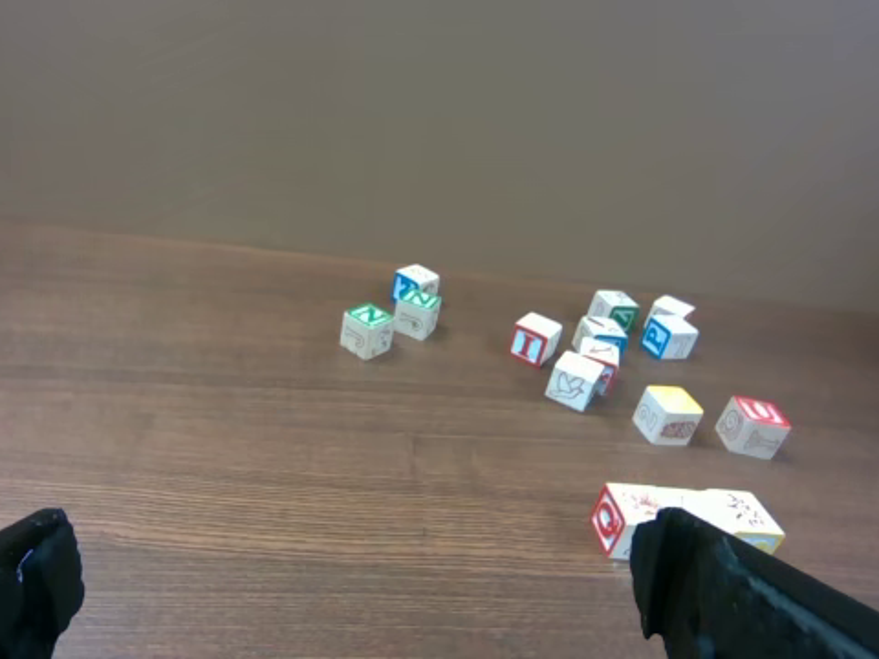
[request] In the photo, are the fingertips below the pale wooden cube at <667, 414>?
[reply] Yes.
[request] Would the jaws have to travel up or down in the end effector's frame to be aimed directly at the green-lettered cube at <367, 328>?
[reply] Shift down.
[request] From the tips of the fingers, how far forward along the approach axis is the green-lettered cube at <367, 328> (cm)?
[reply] It's 33.2 centimetres.
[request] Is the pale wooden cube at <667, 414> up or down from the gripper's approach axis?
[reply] Move the gripper down.
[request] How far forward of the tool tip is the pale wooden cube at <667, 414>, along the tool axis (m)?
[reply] Something like 0.266 metres.
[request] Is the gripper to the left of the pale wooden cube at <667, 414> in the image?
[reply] yes
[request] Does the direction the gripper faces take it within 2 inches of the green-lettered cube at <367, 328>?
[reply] no
